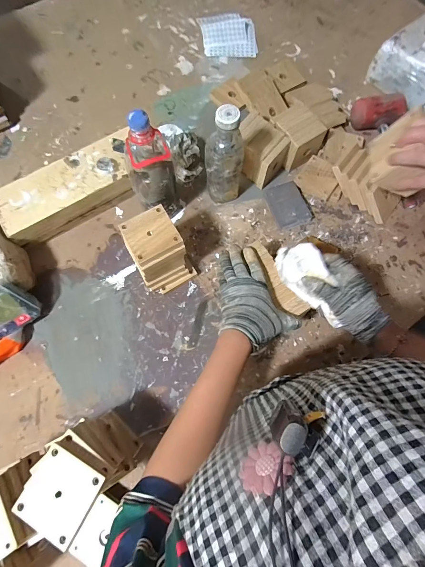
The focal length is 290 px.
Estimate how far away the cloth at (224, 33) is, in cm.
78.0
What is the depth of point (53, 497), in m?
0.338
